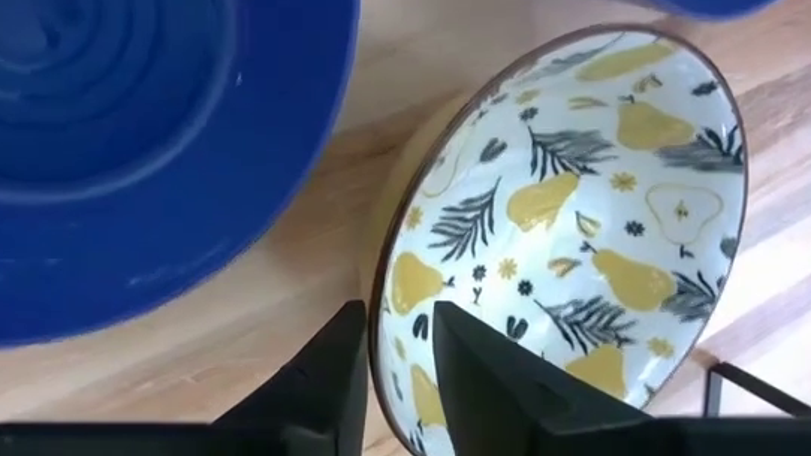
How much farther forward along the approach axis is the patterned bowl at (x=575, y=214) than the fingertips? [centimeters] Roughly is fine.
Approximately 5 cm.

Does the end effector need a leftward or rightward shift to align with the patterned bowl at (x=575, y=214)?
Right.

